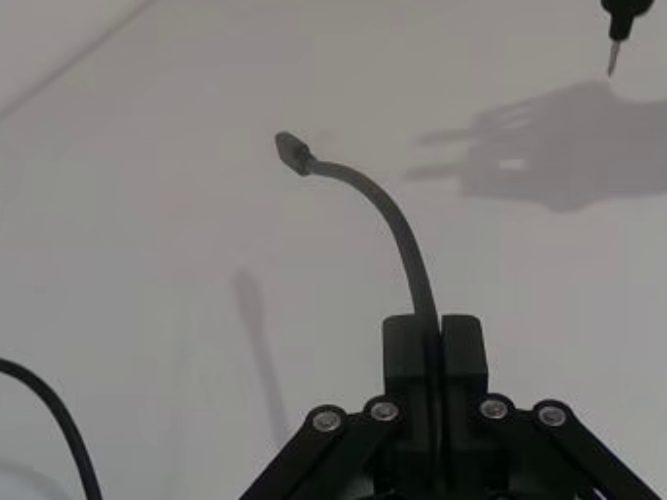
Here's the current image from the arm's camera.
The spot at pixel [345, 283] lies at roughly 39 centimetres from the camera.
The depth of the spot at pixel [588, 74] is 45 centimetres.
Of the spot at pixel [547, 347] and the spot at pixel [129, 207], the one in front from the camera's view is the spot at pixel [547, 347].
